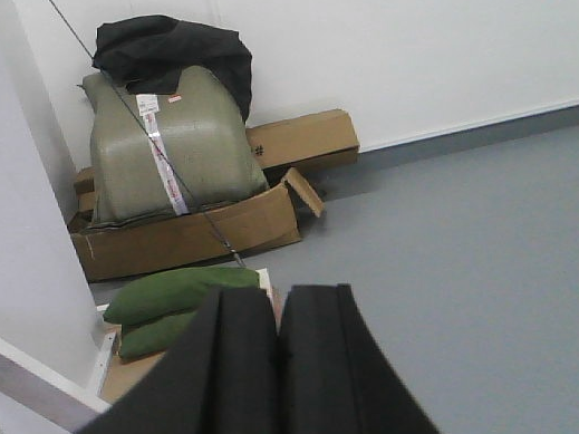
[INFO] the surface at column 417, row 201 compared to the surface at column 137, row 174, nearer: surface at column 137, row 174
[INFO] depth reading for the surface at column 423, row 370 (feet): 4.7
[INFO] the surface at column 165, row 324 camera distance (feet): 5.4
[INFO] the surface at column 57, row 154 camera range (feet): 7.7
